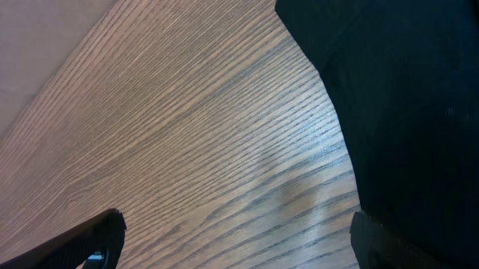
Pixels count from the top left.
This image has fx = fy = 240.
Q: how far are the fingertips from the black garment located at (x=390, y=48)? 13.8 centimeters
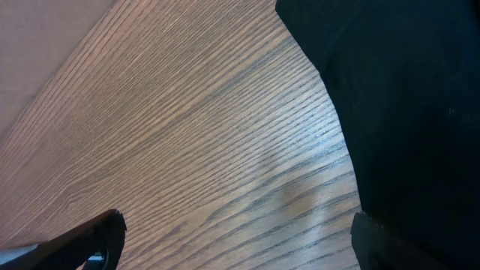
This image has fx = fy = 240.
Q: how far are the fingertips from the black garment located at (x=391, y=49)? 12.8 centimeters
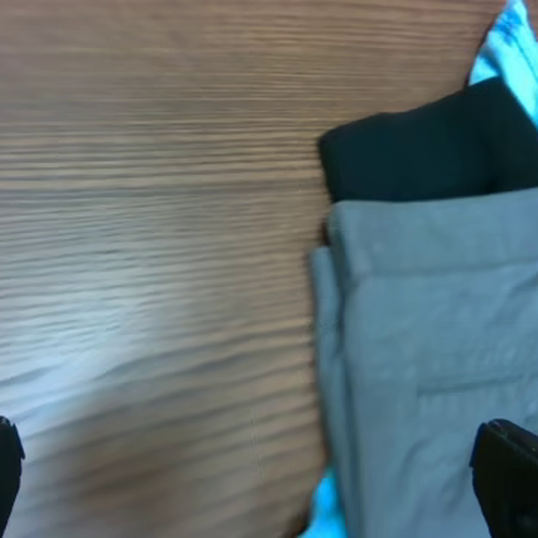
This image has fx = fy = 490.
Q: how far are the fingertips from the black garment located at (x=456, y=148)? 26.9 centimeters
